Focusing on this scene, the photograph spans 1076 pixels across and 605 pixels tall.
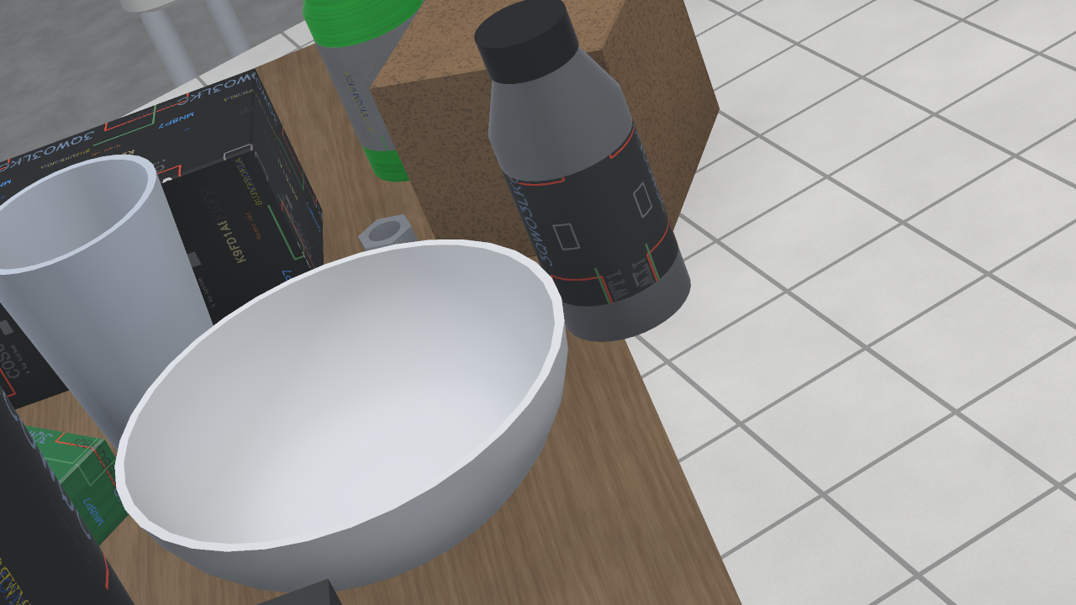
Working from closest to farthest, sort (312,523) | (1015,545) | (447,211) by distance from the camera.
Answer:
(1015,545) < (312,523) < (447,211)

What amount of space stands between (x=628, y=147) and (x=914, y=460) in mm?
139

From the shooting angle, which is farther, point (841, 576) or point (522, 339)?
point (522, 339)

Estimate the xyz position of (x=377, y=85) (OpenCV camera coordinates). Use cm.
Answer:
(-5.6, -7.5, 68.5)

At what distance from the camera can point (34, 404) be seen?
74.9cm

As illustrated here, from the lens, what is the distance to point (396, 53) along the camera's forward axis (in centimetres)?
70.1

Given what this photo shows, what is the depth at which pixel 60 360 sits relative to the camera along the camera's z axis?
0.665m

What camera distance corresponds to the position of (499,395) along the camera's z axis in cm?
63.1

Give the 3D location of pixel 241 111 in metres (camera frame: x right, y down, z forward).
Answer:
(-0.109, -0.071, 0.731)

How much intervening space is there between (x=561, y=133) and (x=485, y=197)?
96mm

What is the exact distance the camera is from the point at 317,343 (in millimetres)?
659

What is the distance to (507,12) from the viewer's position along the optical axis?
24.49 inches

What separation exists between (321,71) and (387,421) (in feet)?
0.985

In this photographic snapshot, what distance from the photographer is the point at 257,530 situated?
24.39 inches

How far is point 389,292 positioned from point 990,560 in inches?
9.04

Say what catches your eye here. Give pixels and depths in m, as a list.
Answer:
- bottle (579,176): 0.618 m

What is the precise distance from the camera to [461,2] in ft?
2.356

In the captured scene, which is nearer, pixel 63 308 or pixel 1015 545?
pixel 1015 545
